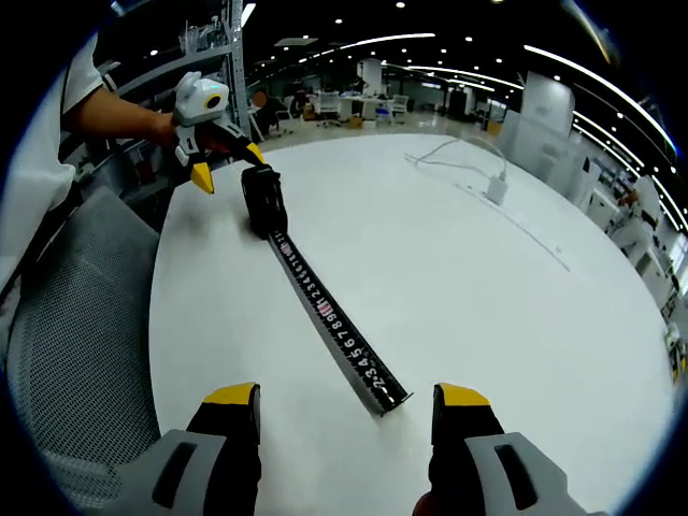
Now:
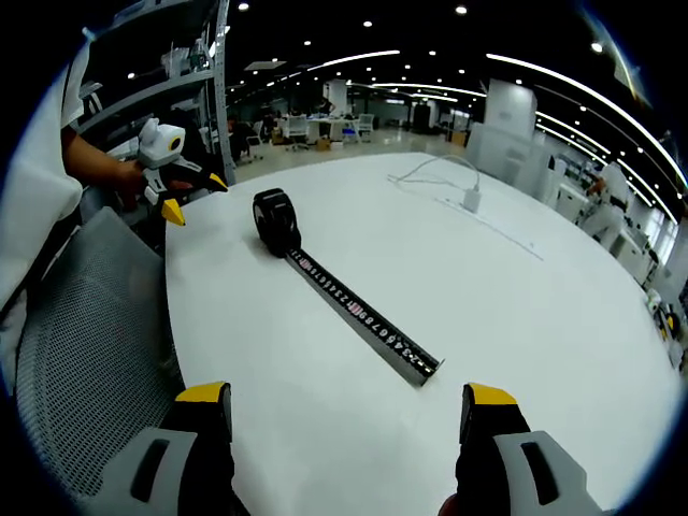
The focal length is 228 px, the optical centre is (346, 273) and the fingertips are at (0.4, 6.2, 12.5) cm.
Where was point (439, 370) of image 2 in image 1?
[405, 402]
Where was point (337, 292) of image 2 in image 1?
[309, 286]
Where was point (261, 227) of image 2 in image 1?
[250, 205]
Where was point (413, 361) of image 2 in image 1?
[376, 386]
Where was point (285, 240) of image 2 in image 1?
[271, 220]
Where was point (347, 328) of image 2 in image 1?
[314, 330]
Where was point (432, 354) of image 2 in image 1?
[400, 383]
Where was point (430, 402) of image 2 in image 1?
[387, 437]
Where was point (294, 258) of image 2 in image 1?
[276, 241]
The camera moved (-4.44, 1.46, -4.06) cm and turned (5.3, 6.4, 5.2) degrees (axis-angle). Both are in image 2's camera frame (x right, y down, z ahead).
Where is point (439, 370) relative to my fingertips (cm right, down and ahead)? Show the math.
Match in image 1: (405, 402)
Lens distortion: significant, but it mostly cancels in the depth
With the camera's turn undone = (405, 402) rotated by (-5.3, -6.4, -5.2) degrees = (394, 423)
Parallax in y = 423 - 370 = 53 px
Pixels from centre = 423 - 273 = 150 px
Depth = (focal length * move down - pixels from centre * move ahead) / parallax = (228 * 1.46 - 150 * (-4.06)) / 53 = (332.88 - (-609)) / 53 = 941.88 / 53 = 17.8 cm
Right of the camera: about 8.2 cm
Down from the camera: about 8.6 cm
Offset = (right, down, depth) - fingertips = (8.2, 8.6, 17.8) - (0.4, 6.2, 12.5) = (7.8, 2.4, 5.3) cm
Between the fingers? no
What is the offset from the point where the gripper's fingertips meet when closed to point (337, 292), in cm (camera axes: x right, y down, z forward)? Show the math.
Match in image 1: (309, 286)
Lens distortion: small
With the camera's turn undone = (309, 286) rotated by (-5.3, -6.4, -5.2) degrees = (284, 313)
Parallax in x = 284 - 337 = -53 px
Pixels from centre = 284 - 346 = -62 px
Depth = (focal length * move right - pixels from centre * move ahead) / parallax = (228 * (-4.44) - (-62) * (-4.06)) / (-53) = (-1012.32 - 251.72) / (-53) = -1264.04 / (-53) = 23.8 cm
Right of the camera = (x - centre x) * depth / focal length = (337 - 346) * 23.8 / 228 = -0.9 cm
Down from the camera = (y - centre y) * depth / focal length = (292 - 273) * 23.8 / 228 = 2.0 cm
Offset = (right, down, depth) - fingertips = (-0.9, 2.0, 23.8) - (0.4, 6.2, 12.5) = (-1.3, -4.2, 11.3) cm
Between the fingers? no
